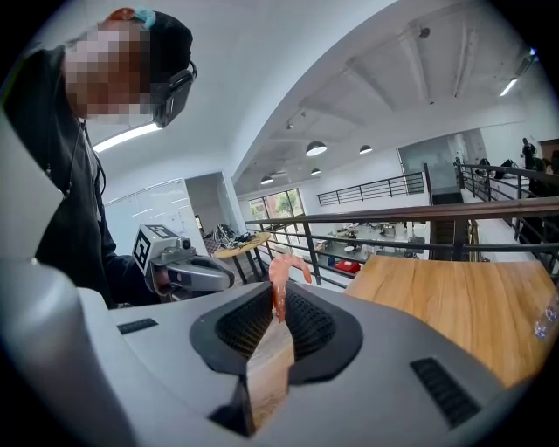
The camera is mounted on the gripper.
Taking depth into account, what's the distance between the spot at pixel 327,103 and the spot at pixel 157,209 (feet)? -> approx 13.9 ft
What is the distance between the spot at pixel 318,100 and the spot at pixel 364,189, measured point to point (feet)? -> Roughly 12.7 ft in a straight line.
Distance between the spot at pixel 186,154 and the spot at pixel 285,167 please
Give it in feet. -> Looks like 12.2 ft.
